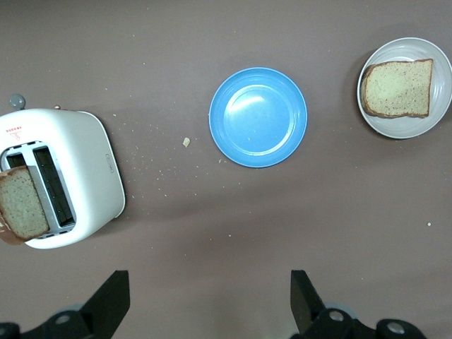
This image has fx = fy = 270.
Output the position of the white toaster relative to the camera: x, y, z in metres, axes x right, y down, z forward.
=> (-0.252, -0.040, 0.416)
